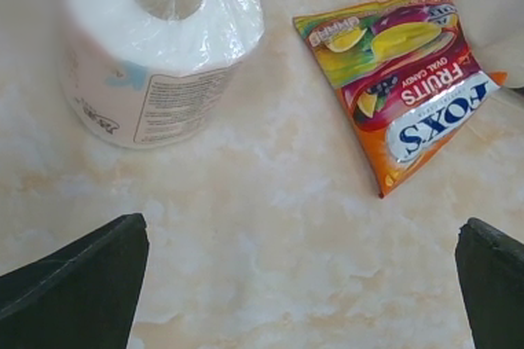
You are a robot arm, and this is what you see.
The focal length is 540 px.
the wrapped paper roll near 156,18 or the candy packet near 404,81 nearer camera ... The wrapped paper roll.
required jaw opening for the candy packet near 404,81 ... 3.9 inches.
